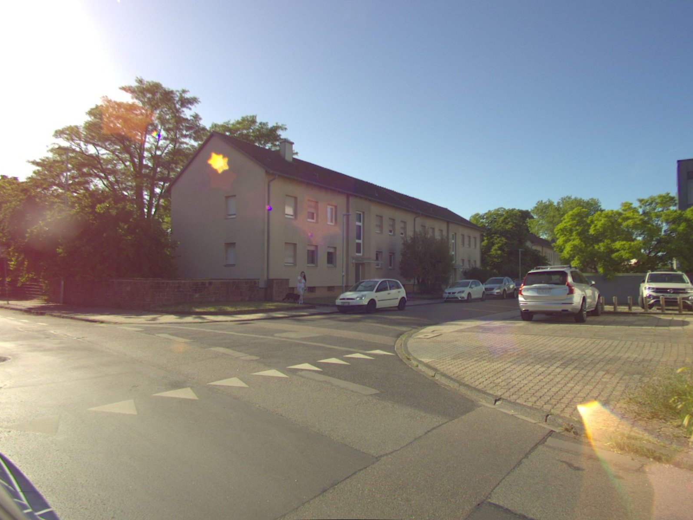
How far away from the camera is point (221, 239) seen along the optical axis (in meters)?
26.4

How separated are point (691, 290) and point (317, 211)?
19566 millimetres

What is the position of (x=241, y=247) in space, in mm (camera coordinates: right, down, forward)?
(-6073, -700, 25221)

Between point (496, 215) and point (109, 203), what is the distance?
51224mm

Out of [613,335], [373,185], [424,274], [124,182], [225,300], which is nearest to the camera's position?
[613,335]

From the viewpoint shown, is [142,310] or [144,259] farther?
[144,259]

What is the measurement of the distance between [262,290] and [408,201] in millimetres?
24570

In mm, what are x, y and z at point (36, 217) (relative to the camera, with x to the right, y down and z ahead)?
(-17645, -2370, 24790)

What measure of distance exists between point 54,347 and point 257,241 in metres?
15.7

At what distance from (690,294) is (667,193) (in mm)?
11996

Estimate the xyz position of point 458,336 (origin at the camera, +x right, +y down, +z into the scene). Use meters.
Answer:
(2.93, 1.94, 11.23)

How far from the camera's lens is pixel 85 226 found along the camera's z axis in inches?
912

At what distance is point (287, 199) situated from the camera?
1029 inches

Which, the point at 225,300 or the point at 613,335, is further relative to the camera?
the point at 225,300

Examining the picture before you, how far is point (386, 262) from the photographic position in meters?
35.1

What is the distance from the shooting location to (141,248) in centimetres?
2381

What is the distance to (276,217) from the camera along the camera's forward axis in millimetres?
24996

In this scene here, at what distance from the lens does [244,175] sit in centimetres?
2524

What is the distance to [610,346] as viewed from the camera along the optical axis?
855cm

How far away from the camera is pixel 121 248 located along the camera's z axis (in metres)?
22.1

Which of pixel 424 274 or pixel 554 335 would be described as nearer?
pixel 554 335

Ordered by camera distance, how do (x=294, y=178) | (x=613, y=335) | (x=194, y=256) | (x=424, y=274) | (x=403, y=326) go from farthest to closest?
(x=424, y=274), (x=194, y=256), (x=294, y=178), (x=403, y=326), (x=613, y=335)

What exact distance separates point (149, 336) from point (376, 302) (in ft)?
31.2
